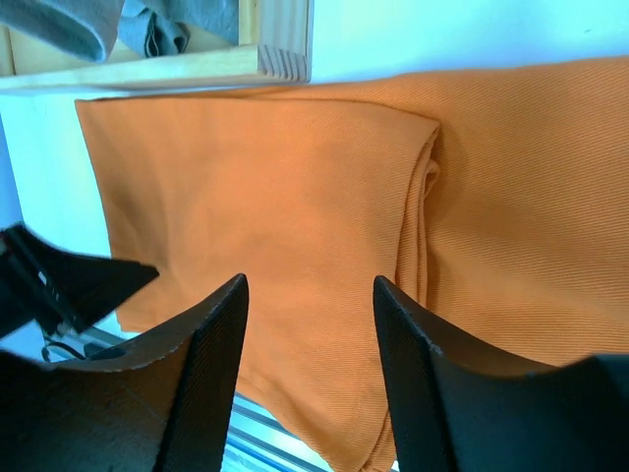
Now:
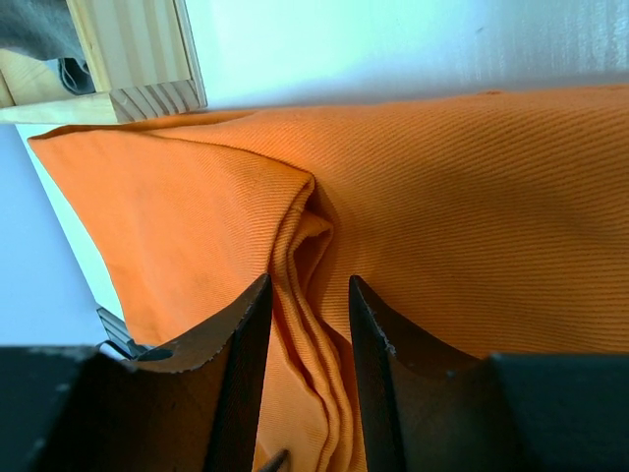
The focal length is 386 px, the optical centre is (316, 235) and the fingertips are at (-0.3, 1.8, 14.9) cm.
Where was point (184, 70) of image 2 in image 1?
[303, 47]
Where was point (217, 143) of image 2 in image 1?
[347, 98]
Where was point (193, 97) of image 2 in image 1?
[303, 71]
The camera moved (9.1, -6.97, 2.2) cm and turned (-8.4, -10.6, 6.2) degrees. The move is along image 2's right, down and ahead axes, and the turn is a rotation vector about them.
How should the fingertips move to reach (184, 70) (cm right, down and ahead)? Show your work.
In image 1: (303, 47)
Lens distortion: small
Without the rotation = (303, 47) rotated by (8.4, 10.6, -6.2) degrees = (351, -32)
Parallax in x = 351 - 184 = 167 px
Pixels from centre = 351 - 316 = 35 px
Depth = (focal length · move right - pixels from centre · move ahead) / parallax = (386 · 9.1 - 35 · 2.2) / 167 = (3512.6 - 77) / 167 = 3435.6 / 167 = 20.6 cm
Right of the camera ≈ -7.1 cm
Down from the camera ≈ -8.9 cm
From the fingertips = (right, down, depth) - fingertips = (-7.1, -8.9, 20.6) - (-0.3, 1.8, 14.9) = (-6.8, -10.7, 5.7) cm
Between the fingers? no
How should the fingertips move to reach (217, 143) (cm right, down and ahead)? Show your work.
In image 1: (347, 98)
Lens distortion: small
Without the rotation = (347, 98) rotated by (8.4, 10.6, -6.2) degrees = (405, 18)
Parallax in x = 405 - 217 = 188 px
Pixels from centre = 405 - 316 = 89 px
Depth = (focal length · move right - pixels from centre · move ahead) / parallax = (386 · 9.1 - 89 · 2.2) / 188 = (3512.6 - 195.8) / 188 = 3316.8 / 188 = 17.6 cm
Right of the camera = (x - centre x) · depth / focal length = (217 - 316) · 17.6 / 386 = -4.5 cm
Down from the camera = (y - centre y) · depth / focal length = (143 - 235) · 17.6 / 386 = -4.2 cm
From the fingertips = (right, down, depth) - fingertips = (-4.5, -4.2, 17.6) - (-0.3, 1.8, 14.9) = (-4.2, -6.0, 2.7) cm
Between the fingers? no
